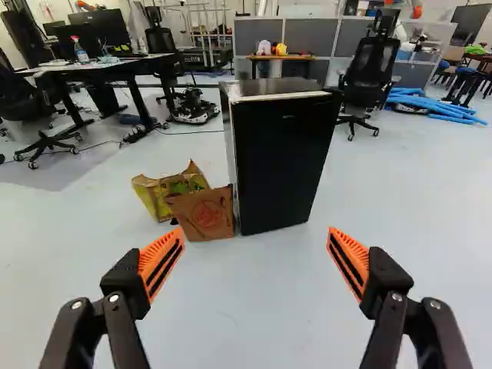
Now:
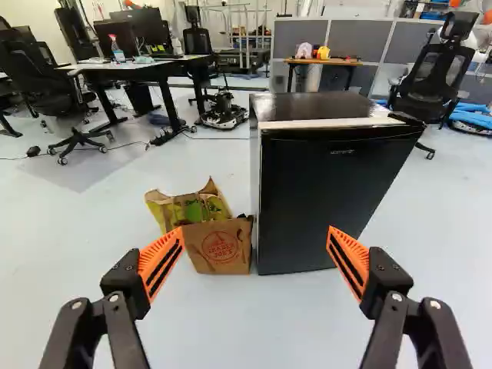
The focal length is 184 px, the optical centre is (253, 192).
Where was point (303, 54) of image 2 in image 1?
[263, 51]
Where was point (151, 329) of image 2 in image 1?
hidden
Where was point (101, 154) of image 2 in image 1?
[72, 155]
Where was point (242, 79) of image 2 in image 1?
[208, 77]
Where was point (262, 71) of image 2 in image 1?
[227, 69]
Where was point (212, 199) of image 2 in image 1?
[195, 178]
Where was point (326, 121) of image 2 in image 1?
[277, 95]
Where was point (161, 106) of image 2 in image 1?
[128, 106]
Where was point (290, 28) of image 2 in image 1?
[249, 26]
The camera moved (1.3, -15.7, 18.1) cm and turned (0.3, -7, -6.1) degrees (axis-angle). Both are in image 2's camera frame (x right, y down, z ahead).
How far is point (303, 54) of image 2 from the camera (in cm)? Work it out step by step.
Match in image 1: (263, 51)
Lens distortion: small
Corrected for the turn = (263, 51) rotated by (-0.3, 7, 6.1) degrees = (301, 53)
Parallax in x = 301 - 303 = -2 px, too small to triangulate
Depth by eye ≈ 247.1 cm
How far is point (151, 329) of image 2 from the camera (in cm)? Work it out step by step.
Match in image 1: hidden, so can't triangulate
Depth by eye ≈ 79.0 cm
